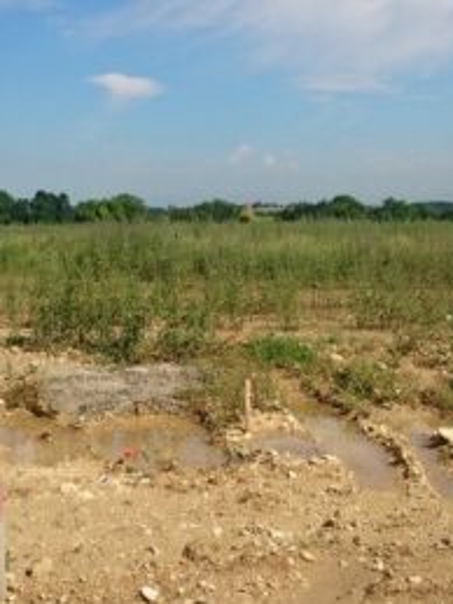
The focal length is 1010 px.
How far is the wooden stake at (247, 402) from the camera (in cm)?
729.1
